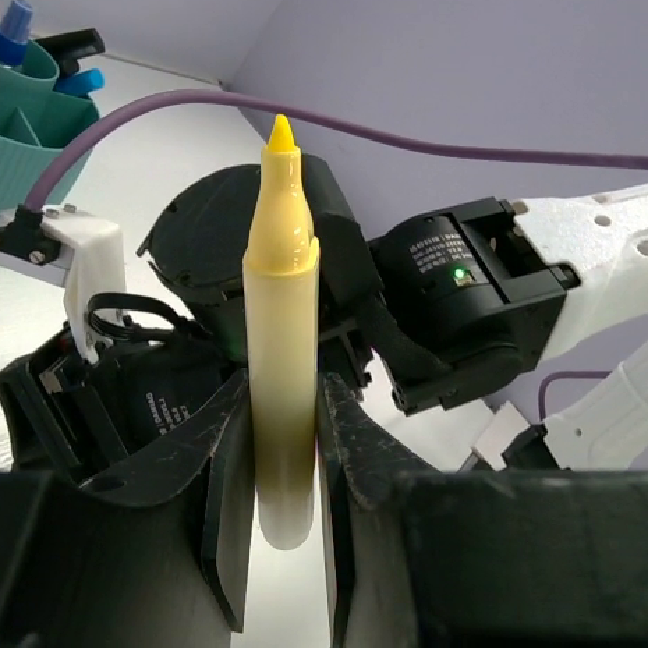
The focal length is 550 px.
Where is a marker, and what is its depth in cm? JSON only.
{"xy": [282, 257], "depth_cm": 10.0}
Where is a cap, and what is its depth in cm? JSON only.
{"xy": [9, 38], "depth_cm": 35.6}
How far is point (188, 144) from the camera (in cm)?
71.6
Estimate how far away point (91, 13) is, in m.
0.712
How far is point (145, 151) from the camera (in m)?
0.637
